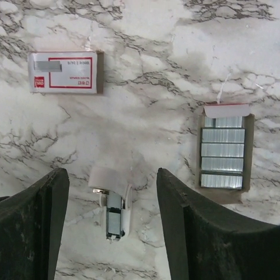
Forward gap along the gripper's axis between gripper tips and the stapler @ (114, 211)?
23mm
